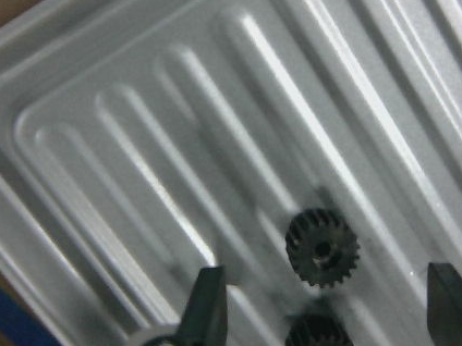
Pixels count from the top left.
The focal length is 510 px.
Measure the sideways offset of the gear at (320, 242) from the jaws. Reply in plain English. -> 0.2 cm left, approximately.
